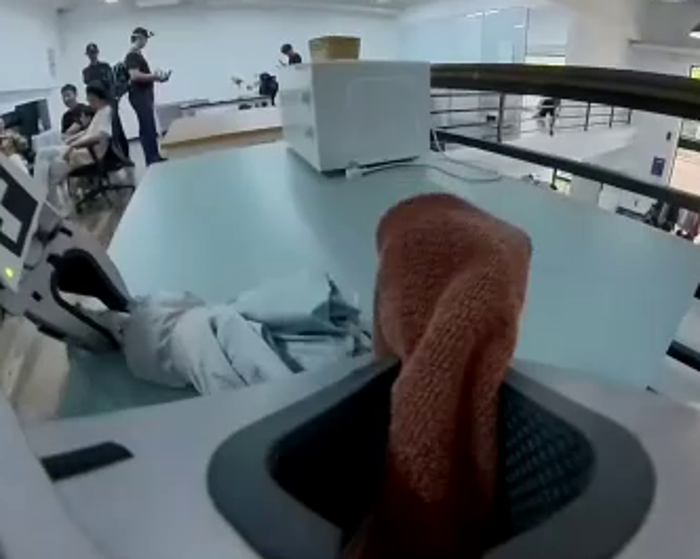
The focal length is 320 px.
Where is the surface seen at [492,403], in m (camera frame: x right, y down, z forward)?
(0.039, 0.038, 0.087)

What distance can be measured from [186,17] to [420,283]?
21.372 feet

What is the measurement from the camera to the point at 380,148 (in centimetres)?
70.1

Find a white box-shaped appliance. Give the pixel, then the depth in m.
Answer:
(355,114), 0.637 m

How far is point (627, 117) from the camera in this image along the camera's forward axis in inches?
154.01

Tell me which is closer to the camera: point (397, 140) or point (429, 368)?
point (429, 368)

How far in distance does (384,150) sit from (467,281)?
68.3 centimetres

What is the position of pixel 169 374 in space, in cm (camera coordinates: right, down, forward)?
(-14.3, 7.8, 25.5)

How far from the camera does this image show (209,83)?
471.8 cm

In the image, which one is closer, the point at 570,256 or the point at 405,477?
the point at 405,477

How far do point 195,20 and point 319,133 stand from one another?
5910 millimetres

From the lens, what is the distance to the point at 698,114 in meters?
0.282

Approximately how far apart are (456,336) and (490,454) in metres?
0.039

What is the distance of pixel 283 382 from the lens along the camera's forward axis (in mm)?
95

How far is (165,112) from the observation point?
13.066 feet

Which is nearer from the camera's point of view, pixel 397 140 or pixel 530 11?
pixel 397 140

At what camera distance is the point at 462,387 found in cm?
8.8

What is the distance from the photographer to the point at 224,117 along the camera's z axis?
1875 mm
